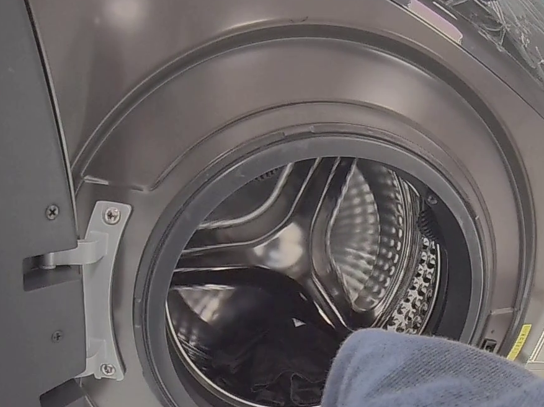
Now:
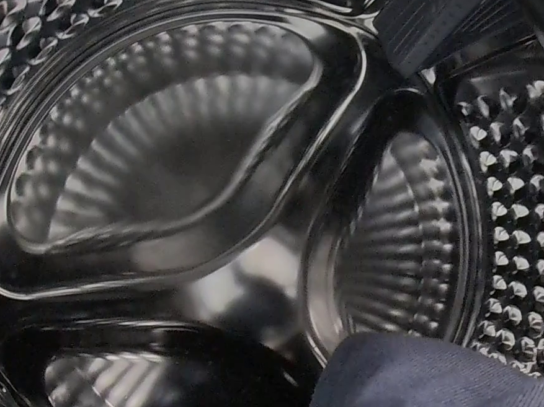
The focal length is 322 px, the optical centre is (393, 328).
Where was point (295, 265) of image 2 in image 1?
[305, 236]
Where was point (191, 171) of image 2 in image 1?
[249, 190]
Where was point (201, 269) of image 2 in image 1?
[257, 240]
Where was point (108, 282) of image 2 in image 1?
[211, 246]
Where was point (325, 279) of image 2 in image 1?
[320, 241]
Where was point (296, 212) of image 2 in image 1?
[304, 209]
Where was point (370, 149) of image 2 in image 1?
[343, 169]
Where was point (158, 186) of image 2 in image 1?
[233, 199]
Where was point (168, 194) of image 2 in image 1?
[238, 202]
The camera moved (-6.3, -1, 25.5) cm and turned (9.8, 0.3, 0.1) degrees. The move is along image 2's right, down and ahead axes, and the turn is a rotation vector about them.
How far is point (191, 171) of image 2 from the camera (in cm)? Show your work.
In image 1: (249, 190)
Lens distortion: too large to triangulate
Depth ≈ 20.3 cm
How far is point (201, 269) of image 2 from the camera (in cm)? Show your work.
In image 1: (257, 240)
Lens distortion: too large to triangulate
Depth ≈ 22.4 cm
